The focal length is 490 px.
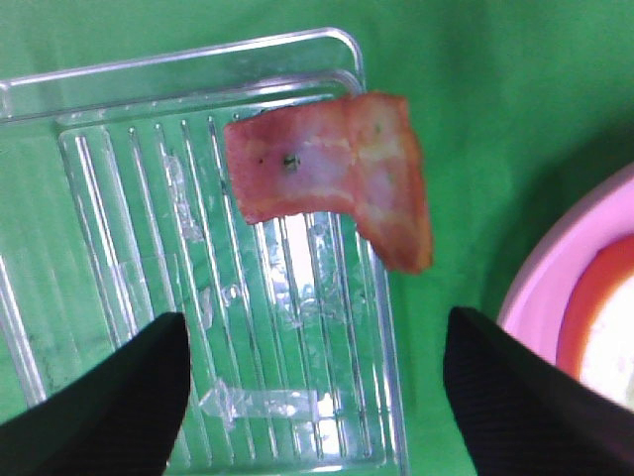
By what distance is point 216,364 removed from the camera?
0.738ft

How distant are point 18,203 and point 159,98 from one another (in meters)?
0.080

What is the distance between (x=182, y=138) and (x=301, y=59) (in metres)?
0.058

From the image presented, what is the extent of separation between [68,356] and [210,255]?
0.087 m

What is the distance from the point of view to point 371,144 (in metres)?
0.126

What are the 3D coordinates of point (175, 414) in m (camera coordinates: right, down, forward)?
(-0.031, 0.044, 0.109)

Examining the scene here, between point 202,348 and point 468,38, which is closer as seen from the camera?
point 468,38

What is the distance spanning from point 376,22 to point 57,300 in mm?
183

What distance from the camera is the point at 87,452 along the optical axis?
6.9cm

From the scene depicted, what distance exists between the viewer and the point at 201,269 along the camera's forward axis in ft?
0.701

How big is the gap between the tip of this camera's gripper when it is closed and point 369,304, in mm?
94

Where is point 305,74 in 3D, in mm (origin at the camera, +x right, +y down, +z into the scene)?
(-4, -54, 188)

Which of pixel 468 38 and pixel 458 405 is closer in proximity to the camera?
pixel 458 405

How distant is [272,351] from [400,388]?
0.197 ft

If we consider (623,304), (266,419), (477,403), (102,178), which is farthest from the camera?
(266,419)

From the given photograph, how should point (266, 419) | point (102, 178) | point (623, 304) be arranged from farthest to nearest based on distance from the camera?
point (266, 419), point (102, 178), point (623, 304)

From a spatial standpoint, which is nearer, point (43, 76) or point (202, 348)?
point (43, 76)

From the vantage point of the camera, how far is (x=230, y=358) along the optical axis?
22.3 cm

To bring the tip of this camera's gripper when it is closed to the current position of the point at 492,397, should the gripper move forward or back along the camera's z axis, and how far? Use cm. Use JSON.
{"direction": "back", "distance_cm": 2.6}

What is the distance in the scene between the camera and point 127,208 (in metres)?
0.209

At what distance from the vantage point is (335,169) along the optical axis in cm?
19.2

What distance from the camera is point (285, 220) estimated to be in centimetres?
20.5

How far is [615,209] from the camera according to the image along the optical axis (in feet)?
0.597

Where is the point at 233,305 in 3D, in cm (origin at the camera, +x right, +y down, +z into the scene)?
(-3.6, 4.0, 21.7)

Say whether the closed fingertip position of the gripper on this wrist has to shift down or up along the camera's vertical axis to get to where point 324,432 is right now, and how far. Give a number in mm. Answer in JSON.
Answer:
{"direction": "down", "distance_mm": 70}

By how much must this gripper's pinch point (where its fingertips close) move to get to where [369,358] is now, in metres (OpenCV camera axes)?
(0.024, 0.031, 0.097)

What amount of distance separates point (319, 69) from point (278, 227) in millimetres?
66
